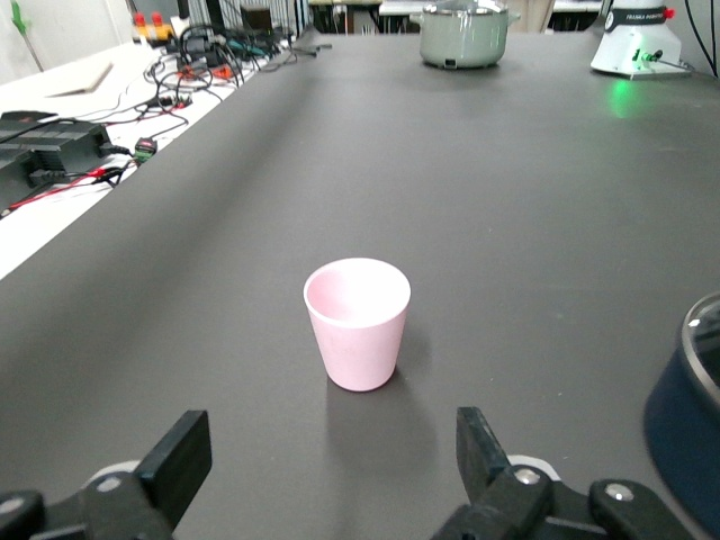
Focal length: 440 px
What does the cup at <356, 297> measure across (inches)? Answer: 2.5in
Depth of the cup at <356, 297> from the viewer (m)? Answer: 0.345m
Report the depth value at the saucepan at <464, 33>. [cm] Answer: 115.0cm
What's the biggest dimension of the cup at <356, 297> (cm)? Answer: 10.1cm
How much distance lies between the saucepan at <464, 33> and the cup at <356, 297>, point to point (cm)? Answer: 107.6cm
